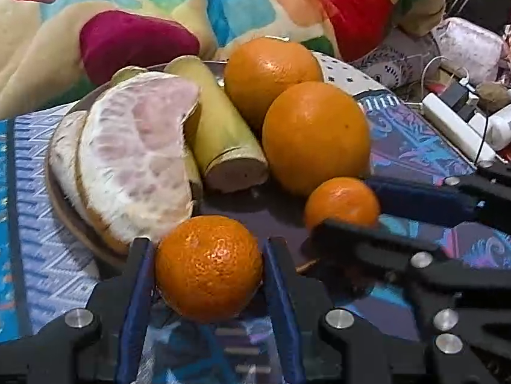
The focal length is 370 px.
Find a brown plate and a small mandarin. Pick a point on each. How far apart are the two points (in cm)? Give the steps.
Brown plate: at (252, 203), depth: about 20.4 cm
Small mandarin: at (208, 270), depth: about 10.8 cm
Difference in the image plane: about 2.5 cm
Depth difference = 20.4 - 10.8 = 9.6 cm
Straight-line distance = sqrt(difference in the image plane^2 + depth difference^2) = sqrt(2.5^2 + 9.6^2) = 9.9 cm
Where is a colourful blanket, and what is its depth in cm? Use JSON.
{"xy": [90, 19], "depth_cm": 40.3}
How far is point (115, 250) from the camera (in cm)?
14.2
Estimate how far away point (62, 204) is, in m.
0.18
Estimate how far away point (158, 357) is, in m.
0.14
